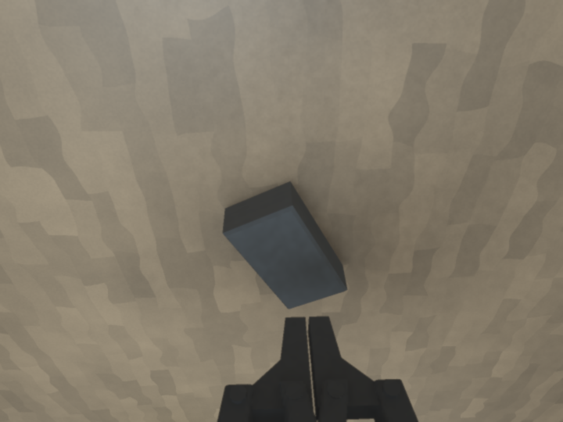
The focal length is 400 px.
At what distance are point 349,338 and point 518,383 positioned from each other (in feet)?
0.478

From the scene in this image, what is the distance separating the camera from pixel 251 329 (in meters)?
0.231

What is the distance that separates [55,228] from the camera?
6.81 inches

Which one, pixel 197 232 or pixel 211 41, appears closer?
pixel 211 41

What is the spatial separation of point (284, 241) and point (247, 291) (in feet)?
0.193

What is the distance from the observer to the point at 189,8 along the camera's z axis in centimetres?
11.7

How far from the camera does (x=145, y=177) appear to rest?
15.7cm

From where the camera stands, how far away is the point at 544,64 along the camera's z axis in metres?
0.132

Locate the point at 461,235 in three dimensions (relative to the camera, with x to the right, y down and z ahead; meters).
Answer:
(0.082, 0.011, 0.185)

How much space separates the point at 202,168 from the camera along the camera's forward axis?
0.508 ft

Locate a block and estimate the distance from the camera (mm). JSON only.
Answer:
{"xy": [285, 246], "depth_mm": 161}

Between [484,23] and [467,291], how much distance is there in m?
0.140

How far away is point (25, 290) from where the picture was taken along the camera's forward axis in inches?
7.88

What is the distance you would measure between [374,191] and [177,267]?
9.9cm

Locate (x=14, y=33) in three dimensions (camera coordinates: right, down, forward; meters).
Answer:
(-0.079, -0.053, 0.120)

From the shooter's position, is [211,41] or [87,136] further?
[87,136]

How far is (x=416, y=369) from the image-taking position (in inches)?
10.63

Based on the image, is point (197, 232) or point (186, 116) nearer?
point (186, 116)
